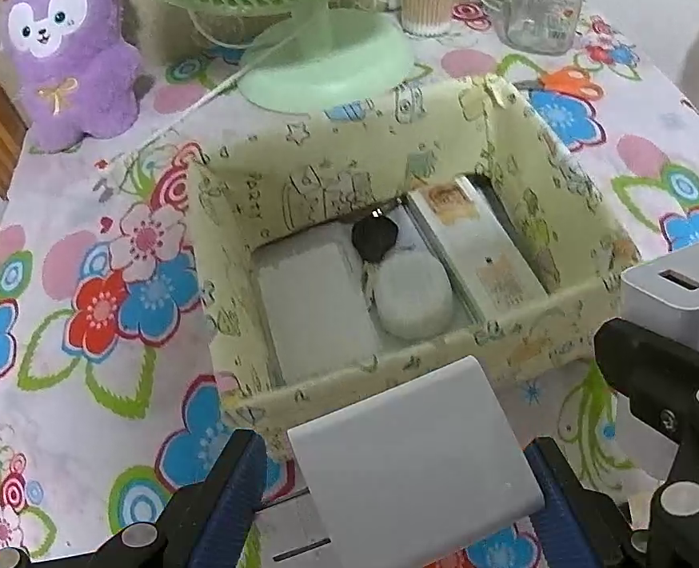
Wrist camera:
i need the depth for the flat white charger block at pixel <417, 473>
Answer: Estimated at 3.7 in.
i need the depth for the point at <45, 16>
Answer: Estimated at 13.2 in.
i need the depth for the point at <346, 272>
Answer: Estimated at 10.9 in.
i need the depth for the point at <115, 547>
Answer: Estimated at 2.7 in.
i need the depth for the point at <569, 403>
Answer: Estimated at 10.4 in.
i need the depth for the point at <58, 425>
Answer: Estimated at 11.3 in.
